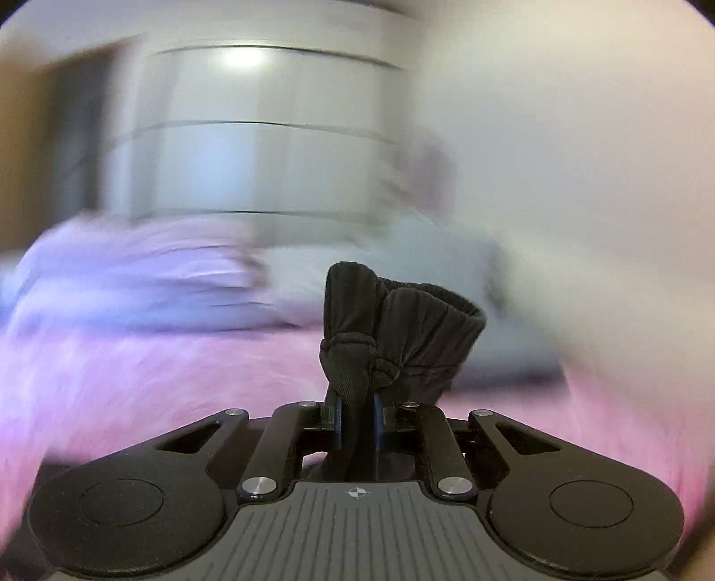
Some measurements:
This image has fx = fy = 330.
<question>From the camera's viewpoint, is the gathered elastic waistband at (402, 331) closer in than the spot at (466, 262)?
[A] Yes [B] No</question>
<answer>[A] Yes</answer>
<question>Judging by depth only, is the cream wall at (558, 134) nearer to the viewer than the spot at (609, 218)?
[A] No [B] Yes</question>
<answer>[A] No</answer>
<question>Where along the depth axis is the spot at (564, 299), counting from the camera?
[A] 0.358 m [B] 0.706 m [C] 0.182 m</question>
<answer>[B] 0.706 m</answer>
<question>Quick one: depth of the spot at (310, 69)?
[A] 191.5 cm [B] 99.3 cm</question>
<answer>[A] 191.5 cm</answer>
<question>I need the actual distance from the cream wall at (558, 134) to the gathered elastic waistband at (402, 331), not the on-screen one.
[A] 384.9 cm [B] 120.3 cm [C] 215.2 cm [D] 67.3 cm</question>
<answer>[B] 120.3 cm</answer>
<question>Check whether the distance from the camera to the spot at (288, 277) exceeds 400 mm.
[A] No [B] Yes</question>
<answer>[B] Yes</answer>
